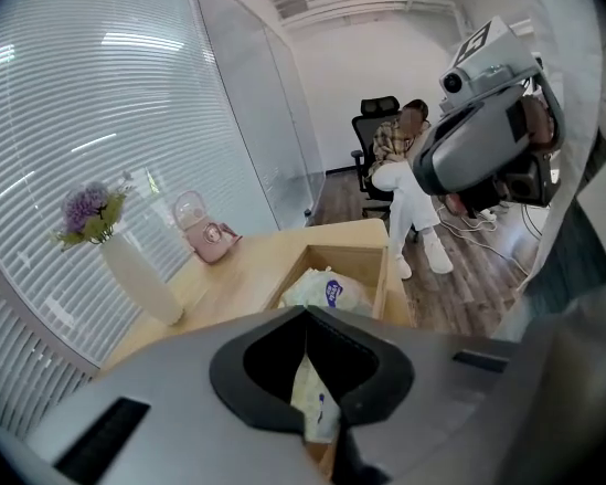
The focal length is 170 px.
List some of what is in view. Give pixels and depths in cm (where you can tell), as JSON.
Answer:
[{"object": "holder", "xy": [363, 261], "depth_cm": 21.0}, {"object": "tissue packs", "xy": [328, 291]}]

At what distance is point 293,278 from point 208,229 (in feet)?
1.01

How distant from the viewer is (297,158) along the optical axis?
1.58 m

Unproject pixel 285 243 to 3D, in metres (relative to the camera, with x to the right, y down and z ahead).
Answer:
(-0.045, 0.003, 0.423)

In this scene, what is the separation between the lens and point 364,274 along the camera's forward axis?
8.73 inches

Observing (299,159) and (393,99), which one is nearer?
(393,99)

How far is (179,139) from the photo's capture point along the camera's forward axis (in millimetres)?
470

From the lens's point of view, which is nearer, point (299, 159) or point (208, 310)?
point (208, 310)

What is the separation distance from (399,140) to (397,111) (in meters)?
0.32

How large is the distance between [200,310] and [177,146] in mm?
572

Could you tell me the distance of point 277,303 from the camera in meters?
0.20

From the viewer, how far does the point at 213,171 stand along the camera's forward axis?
641 millimetres

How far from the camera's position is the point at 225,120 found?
2.236 feet

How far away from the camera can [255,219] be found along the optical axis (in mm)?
913

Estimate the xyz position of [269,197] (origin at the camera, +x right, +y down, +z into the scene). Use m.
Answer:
(-0.218, -0.296, 1.053)

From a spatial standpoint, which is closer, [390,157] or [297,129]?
[390,157]

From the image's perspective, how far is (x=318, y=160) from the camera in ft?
8.09

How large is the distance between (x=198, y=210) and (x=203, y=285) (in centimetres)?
18.9
